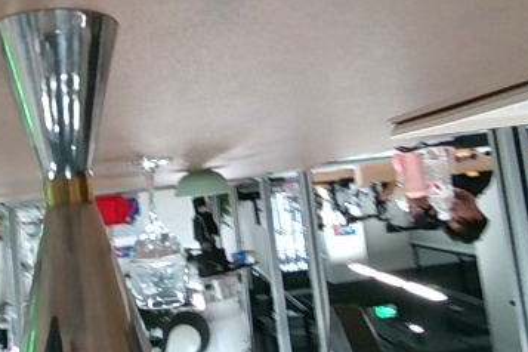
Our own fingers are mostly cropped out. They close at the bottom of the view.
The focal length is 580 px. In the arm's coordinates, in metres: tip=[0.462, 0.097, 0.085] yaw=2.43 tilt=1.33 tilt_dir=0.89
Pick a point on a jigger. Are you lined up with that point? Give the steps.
Jigger: pixel (67, 250)
Going straight down, the gripper lands at: (160, 339)
Error right in the picture ≈ -0.023 m
Error up in the picture ≈ 0.005 m
Picture right, in the arm's axes = (cos(yaw), sin(yaw)) = (cos(2.43), sin(2.43)) = (-0.757, 0.653)
Picture up, in the arm's axes = (-sin(yaw), cos(yaw)) = (-0.653, -0.757)
Move = error right × picture right + error up × picture up = -0.023 × (-0.757, 0.653) + 0.005 × (-0.653, -0.757) = (0.014, -0.019) m
Target = tip + move = (0.462, 0.097) + (0.014, -0.019) = (0.476, 0.078) m
Distance to move = √(0.014² + (-0.019)²) = 0.024 m
Lined up (within 0.02 m)? 0.024 ≥ 0.02, so no
